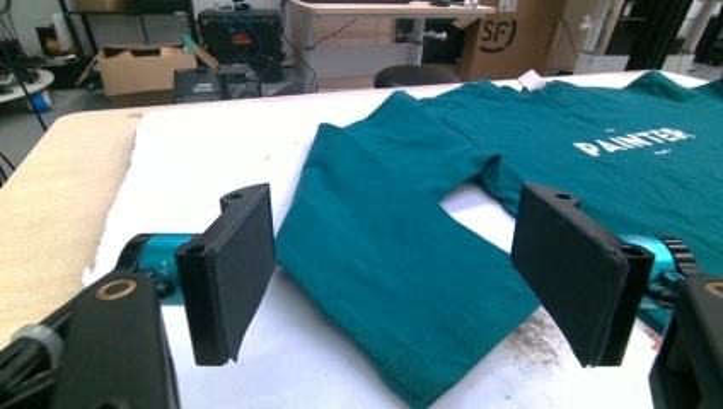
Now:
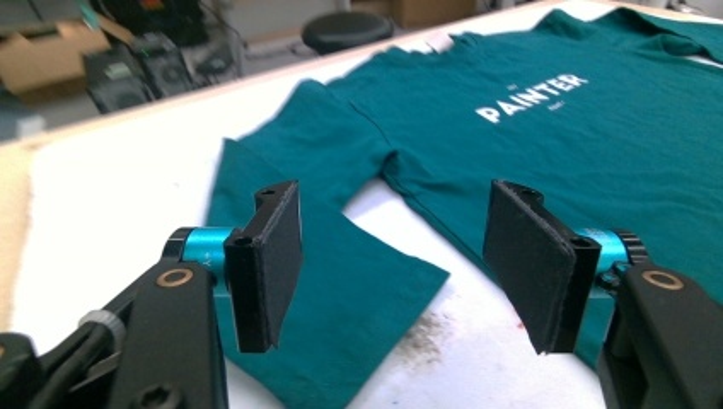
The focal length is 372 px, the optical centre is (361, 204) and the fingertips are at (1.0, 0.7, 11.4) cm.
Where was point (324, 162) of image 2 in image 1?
[417, 161]
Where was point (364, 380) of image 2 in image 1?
[471, 363]
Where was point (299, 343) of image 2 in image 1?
[396, 313]
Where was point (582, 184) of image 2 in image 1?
[707, 224]
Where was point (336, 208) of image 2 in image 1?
[434, 199]
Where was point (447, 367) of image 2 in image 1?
[566, 371]
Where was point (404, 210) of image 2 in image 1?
[502, 213]
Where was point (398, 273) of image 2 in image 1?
[501, 268]
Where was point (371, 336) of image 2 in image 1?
[477, 321]
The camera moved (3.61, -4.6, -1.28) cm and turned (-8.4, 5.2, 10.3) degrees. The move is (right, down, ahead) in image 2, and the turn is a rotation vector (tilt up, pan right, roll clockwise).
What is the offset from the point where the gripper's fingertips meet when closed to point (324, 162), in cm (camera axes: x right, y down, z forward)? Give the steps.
Match in image 1: (417, 161)
Lens distortion: small
Corrected for the turn = (417, 161) rotated by (8.4, -5.2, -10.3) degrees = (370, 99)
Disparity in y = 99 − 162 = -63 px
Pixels from centre = 99 − 204 = -105 px
Depth = (focal length × move down − pixels from centre × move ahead) / disparity = (372 × (-4.6) − (-105) × (-1.28)) / (-63) = (-1711.2 − 134.4) / (-63) = -1845.6 / (-63) = 29.3 cm
Right of the camera = (x − centre x) × depth / focal length = (324 − 361) × 29.3 / 372 = -2.9 cm
Down from the camera = (y − centre y) × depth / focal length = (162 − 204) × 29.3 / 372 = -3.3 cm
Offset = (right, down, depth) − fingertips = (-2.9, -3.3, 29.3) − (1.0, 0.7, 11.4) = (-3.9, -4.0, 17.9) cm
Is that point where the fingertips would close? no
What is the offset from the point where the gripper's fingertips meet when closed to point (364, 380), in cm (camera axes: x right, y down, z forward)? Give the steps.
Match in image 1: (471, 363)
Lens distortion: small
Corrected for the turn = (471, 363) rotated by (8.4, -5.2, -10.3) degrees = (451, 282)
Disparity in y = 282 − 380 = -98 px
Pixels from centre = 282 − 204 = 78 px
Depth = (focal length × move down − pixels from centre × move ahead) / disparity = (372 × (-4.6) − 78 × (-1.28)) / (-98) = (-1711.2 − (-99.84)) / (-98) = -1611.36 / (-98) = 16.4 cm
Right of the camera = (x − centre x) × depth / focal length = (364 − 361) × 16.4 / 372 = 0.1 cm
Down from the camera = (y − centre y) × depth / focal length = (380 − 204) × 16.4 / 372 = 7.8 cm
Offset = (right, down, depth) − fingertips = (0.1, 7.8, 16.4) − (1.0, 0.7, 11.4) = (-0.9, 7.1, 5.0) cm
Is that point where the fingertips would close? no
